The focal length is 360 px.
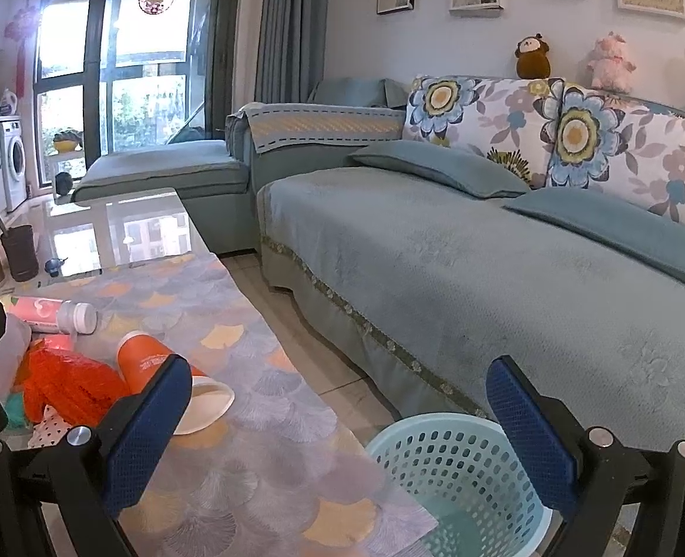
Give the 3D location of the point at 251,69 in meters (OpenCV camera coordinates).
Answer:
(-0.624, -1.424, 2.122)

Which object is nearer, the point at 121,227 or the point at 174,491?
the point at 174,491

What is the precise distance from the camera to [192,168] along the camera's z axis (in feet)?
4.130

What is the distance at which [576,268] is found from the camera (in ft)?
1.829

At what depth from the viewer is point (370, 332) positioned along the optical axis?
80.5 cm

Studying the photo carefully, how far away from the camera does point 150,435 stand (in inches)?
3.17

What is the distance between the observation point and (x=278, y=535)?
8.24 inches

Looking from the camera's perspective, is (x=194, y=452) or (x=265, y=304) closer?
(x=194, y=452)

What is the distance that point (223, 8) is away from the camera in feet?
6.284

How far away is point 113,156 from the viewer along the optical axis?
1.507 meters

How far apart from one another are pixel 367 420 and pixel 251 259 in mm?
940

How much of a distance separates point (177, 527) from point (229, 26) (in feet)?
8.977

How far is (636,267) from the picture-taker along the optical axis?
1.788 ft

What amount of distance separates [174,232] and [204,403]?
53.3 cm

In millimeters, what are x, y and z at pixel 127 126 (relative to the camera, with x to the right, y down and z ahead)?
(-2175, -1507, 2938)

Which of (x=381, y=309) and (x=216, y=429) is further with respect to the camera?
(x=381, y=309)

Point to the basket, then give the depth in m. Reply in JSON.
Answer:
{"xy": [452, 473], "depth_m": 0.522}

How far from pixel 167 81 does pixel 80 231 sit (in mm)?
3141
